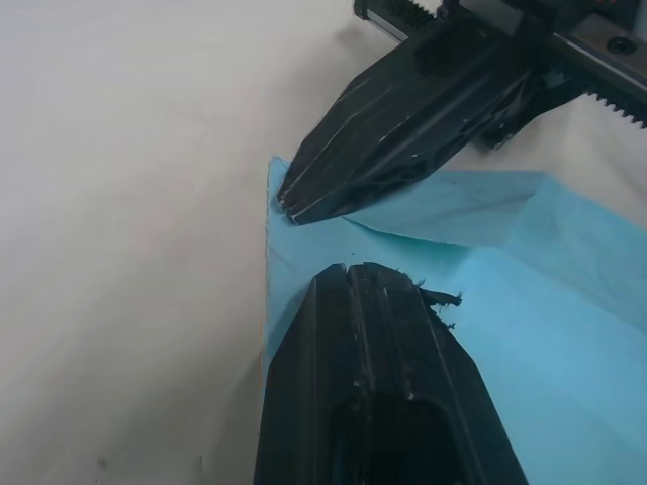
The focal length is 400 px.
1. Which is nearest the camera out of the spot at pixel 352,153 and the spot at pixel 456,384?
the spot at pixel 456,384
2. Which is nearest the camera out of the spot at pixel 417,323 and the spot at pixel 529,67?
the spot at pixel 417,323
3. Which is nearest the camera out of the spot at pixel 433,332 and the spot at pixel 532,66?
the spot at pixel 433,332
